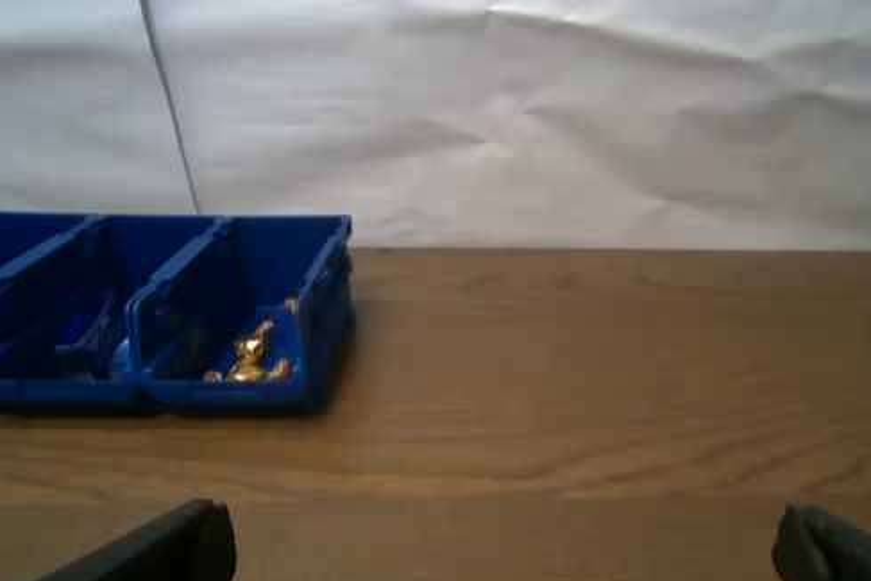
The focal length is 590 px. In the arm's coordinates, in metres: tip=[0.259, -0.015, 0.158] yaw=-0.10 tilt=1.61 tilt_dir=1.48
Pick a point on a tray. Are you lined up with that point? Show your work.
Tray: at (306, 340)
Going straight down, the gripper lands: below the picture
Error right in the picture ≈ -0.132 m
Error up in the picture ≈ 0.205 m
Picture right, in the arm's axes = (cos(yaw), sin(yaw)) = (cos(-0.10), sin(-0.10)) = (0.995, -0.100)
Picture up, in the arm's axes = (-sin(yaw), cos(yaw)) = (0.100, 0.995)
Move = error right * picture right + error up * picture up = -0.132 * (0.995, -0.100) + 0.205 * (0.100, 0.995) = (-0.111, 0.217) m
Goal = tip + move = (0.259, -0.015) + (-0.111, 0.217) = (0.148, 0.202) m
Length of the move = sqrt((-0.111)^2 + 0.217^2) = 0.244 m
Lined up (within 0.02 m)? 0.244 >= 0.02, so no
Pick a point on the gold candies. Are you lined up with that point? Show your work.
Gold candies: at (256, 354)
Going straight down, the gripper lands: below the picture
Error right in the picture ≈ -0.180 m
Error up in the picture ≈ 0.230 m
Picture right, in the arm's axes = (cos(yaw), sin(yaw)) = (cos(-0.10), sin(-0.10)) = (0.995, -0.100)
Picture up, in the arm's axes = (-sin(yaw), cos(yaw)) = (0.100, 0.995)
Move = error right * picture right + error up * picture up = -0.180 * (0.995, -0.100) + 0.230 * (0.100, 0.995) = (-0.156, 0.247) m
Goal = tip + move = (0.259, -0.015) + (-0.156, 0.247) = (0.103, 0.232) m
Length of the move = sqrt((-0.156)^2 + 0.247^2) = 0.292 m
Lined up (within 0.02 m)? 0.292 >= 0.02, so no
